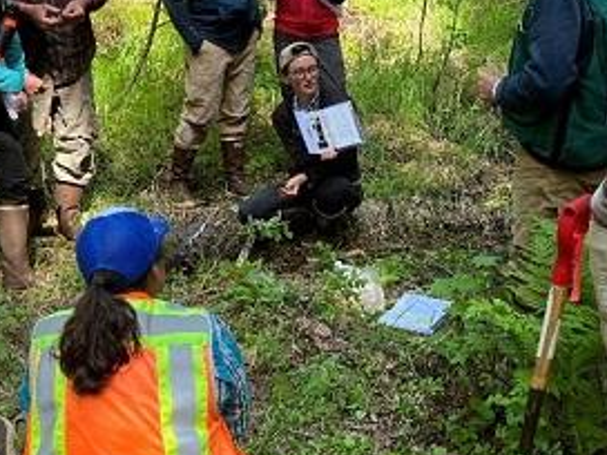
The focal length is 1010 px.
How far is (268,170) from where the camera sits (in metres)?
6.65

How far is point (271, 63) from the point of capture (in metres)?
8.03

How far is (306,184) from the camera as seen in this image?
545 centimetres

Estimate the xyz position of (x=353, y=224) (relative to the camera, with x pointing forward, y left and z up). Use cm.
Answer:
(575, -29, 2)

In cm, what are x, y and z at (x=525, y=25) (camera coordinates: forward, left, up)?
(362, -80, 73)

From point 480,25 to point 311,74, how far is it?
4023 mm

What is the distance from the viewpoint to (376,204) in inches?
233

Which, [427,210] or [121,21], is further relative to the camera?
[121,21]

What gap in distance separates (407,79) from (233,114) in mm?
1849

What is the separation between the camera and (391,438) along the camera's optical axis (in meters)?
3.80

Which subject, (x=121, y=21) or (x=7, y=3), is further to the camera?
(x=121, y=21)

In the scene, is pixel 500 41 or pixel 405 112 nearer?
pixel 405 112

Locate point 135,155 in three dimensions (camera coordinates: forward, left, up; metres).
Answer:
(6.59, 1.11, 0.48)

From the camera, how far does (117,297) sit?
105 inches

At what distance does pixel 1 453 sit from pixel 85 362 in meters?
1.13

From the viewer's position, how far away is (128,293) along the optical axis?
9.21 ft

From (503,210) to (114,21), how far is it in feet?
13.3

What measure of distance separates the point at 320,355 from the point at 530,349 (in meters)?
1.05

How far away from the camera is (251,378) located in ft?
13.9

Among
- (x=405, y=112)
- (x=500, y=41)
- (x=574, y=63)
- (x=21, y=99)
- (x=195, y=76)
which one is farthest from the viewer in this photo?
(x=500, y=41)

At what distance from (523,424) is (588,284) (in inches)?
24.9

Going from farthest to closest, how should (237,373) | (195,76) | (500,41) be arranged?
(500,41) → (195,76) → (237,373)

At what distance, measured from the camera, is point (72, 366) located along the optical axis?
2.62 m
